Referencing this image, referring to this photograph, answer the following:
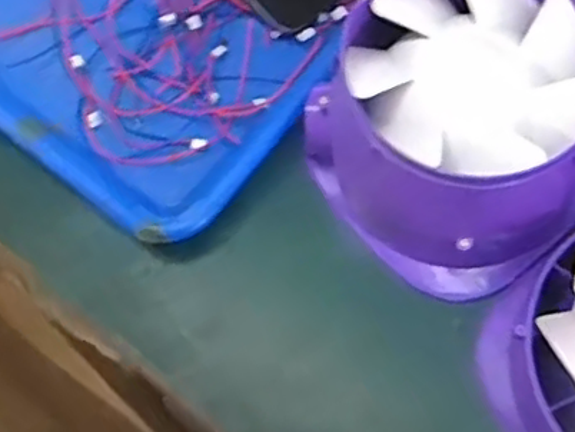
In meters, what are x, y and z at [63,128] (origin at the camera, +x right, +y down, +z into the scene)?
(-0.112, -0.045, 0.420)

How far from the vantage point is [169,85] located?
0.429 m

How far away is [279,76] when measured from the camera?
0.431 meters

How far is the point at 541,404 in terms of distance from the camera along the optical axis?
1.091 ft

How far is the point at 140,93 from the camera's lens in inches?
16.76

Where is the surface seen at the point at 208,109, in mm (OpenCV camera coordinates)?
(-41, -56, 424)

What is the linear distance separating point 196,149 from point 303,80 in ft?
0.218

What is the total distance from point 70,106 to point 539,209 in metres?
0.241

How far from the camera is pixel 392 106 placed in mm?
350

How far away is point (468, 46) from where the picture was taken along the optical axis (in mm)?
351

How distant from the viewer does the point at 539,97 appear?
338 millimetres

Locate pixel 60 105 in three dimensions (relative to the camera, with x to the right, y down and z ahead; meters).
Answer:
(-0.115, -0.057, 0.425)

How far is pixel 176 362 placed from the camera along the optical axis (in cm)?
39.2

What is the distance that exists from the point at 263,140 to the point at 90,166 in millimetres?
85

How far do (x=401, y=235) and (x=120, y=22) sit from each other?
18.5 centimetres

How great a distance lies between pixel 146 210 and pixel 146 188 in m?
0.023

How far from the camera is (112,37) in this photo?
0.427 m
